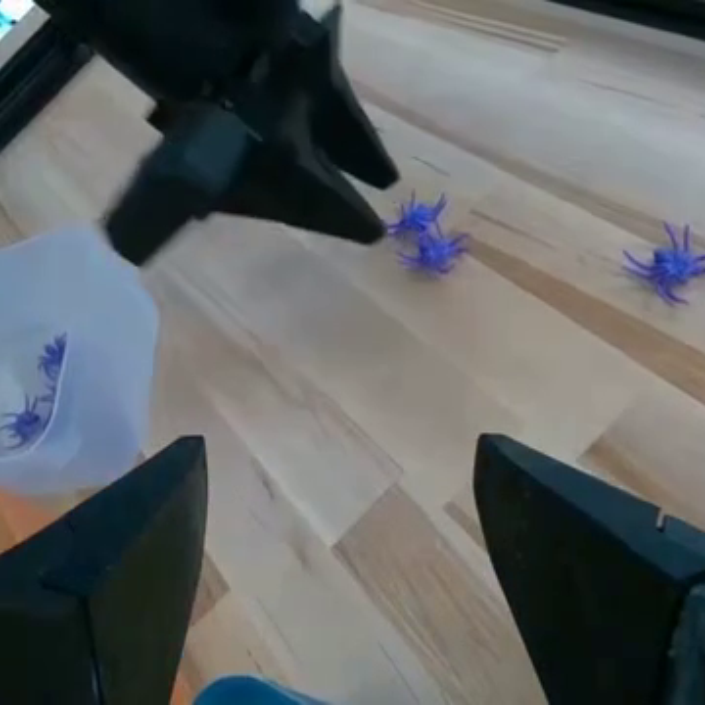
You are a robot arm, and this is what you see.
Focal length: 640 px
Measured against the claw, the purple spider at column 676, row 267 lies right.
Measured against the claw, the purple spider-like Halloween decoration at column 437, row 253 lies right.
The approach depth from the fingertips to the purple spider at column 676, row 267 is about 0.14 m.
